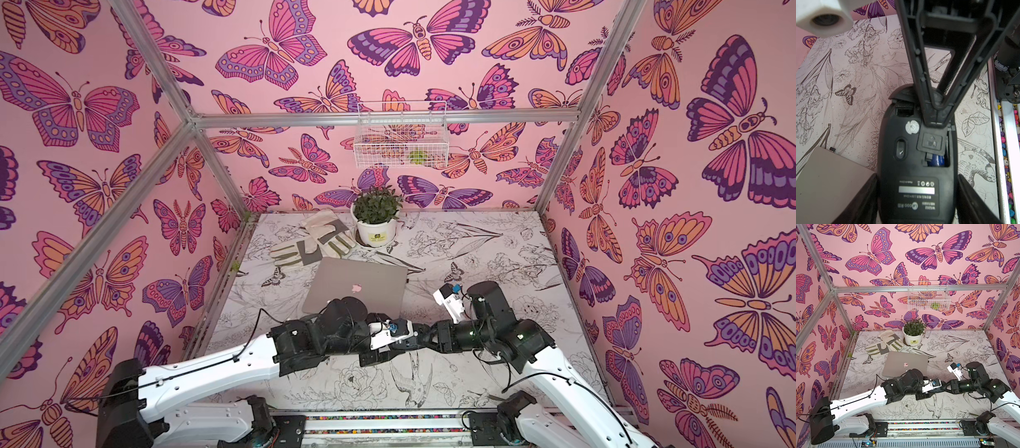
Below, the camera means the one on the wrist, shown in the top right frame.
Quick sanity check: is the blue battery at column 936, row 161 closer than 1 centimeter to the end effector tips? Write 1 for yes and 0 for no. 0
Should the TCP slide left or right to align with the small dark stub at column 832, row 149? left
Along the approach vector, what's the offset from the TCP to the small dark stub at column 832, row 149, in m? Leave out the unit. 0.184
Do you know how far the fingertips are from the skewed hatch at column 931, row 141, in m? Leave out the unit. 0.034
